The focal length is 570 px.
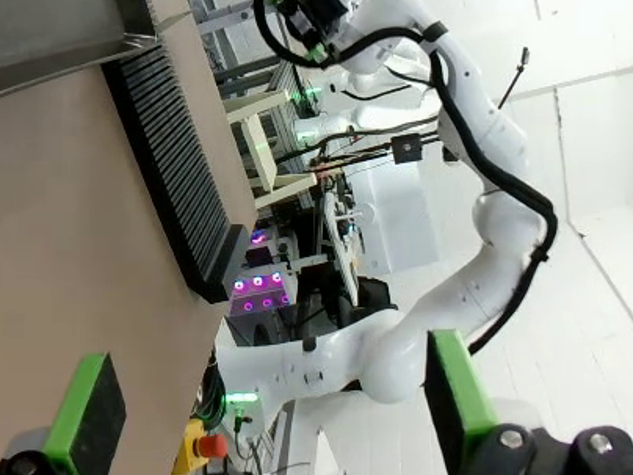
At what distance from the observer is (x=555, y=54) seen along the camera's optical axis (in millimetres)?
4185

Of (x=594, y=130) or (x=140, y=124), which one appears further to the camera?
(x=594, y=130)

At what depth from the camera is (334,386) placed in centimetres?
107.8

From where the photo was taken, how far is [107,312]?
0.53 meters

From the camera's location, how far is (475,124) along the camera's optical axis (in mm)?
797

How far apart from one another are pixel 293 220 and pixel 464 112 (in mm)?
2275

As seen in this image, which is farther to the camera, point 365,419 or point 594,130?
point 594,130

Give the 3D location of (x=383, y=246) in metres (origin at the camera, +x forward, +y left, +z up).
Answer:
(2.883, -0.340, -0.050)

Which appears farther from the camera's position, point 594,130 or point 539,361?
point 594,130

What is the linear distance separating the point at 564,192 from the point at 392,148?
3056 millimetres

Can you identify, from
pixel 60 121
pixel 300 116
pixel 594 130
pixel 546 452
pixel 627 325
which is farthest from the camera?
pixel 594 130

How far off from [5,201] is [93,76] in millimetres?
237

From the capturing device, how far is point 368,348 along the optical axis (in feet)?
3.42

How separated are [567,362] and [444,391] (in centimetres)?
391.7

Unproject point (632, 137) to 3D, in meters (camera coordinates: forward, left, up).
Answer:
(4.538, -2.866, 0.838)

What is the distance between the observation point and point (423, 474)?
3228mm

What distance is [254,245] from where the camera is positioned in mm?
3097

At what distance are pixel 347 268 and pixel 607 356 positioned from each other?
2.07m

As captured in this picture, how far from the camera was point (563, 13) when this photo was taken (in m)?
3.99

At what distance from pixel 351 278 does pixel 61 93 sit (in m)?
2.41

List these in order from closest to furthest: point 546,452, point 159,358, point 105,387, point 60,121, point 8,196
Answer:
point 546,452 → point 105,387 → point 8,196 → point 60,121 → point 159,358

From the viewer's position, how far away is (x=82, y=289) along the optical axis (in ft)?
1.62

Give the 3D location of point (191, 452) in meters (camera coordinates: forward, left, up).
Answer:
(0.811, 0.182, -0.329)
